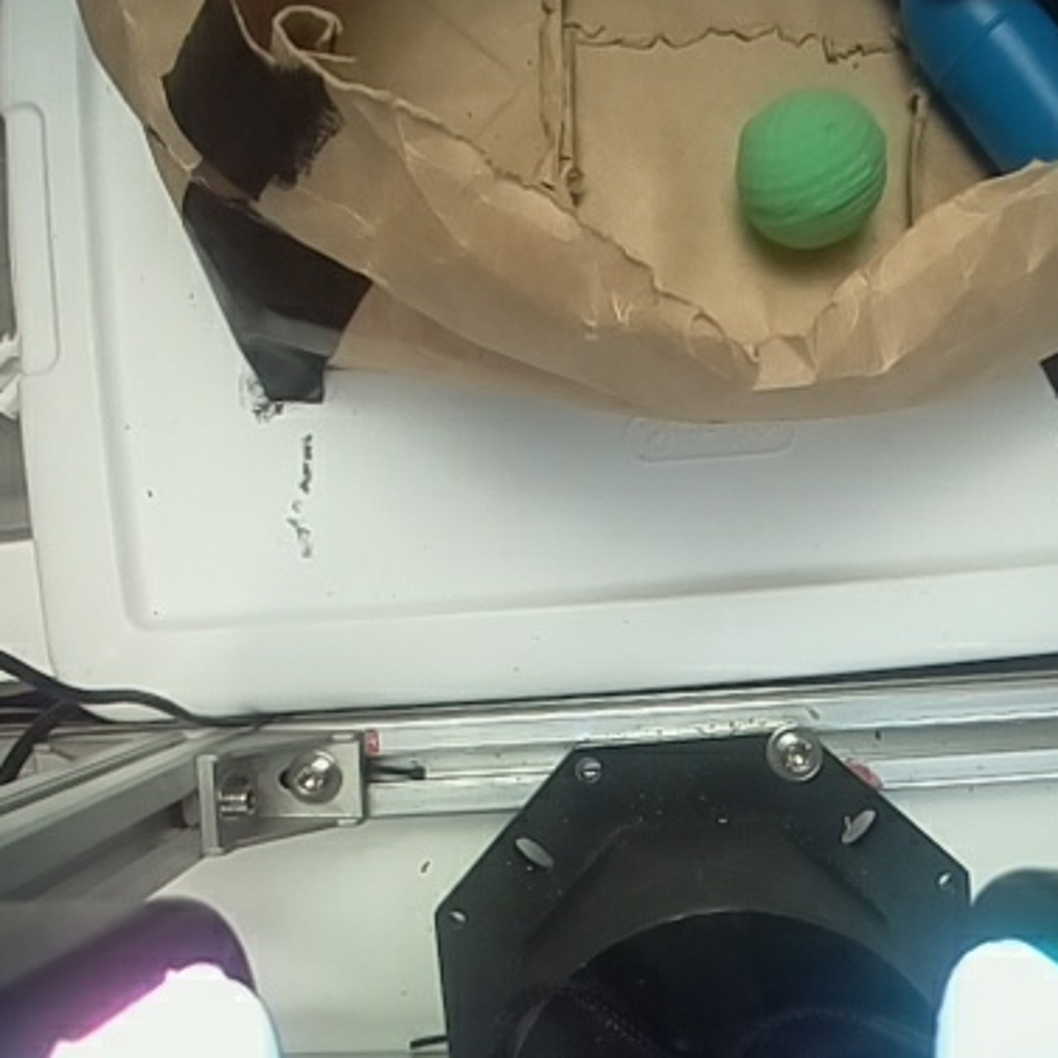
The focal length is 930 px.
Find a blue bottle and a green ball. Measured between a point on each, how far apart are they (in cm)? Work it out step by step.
Blue bottle: at (1000, 63), depth: about 23.8 cm
Green ball: at (809, 169), depth: about 24.4 cm
Offset across the image: about 6.0 cm
Depth offset = 24.4 - 23.8 = 0.6 cm
Total distance = sqrt(offset across the image^2 + depth offset^2) = sqrt(6.0^2 + 0.6^2) = 6.0 cm
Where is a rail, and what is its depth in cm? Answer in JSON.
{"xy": [478, 764], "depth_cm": 29.0}
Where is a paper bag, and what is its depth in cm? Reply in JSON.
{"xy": [562, 284], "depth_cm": 15.9}
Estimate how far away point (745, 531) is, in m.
0.280
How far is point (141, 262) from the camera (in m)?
0.296
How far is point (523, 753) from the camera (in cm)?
29.0
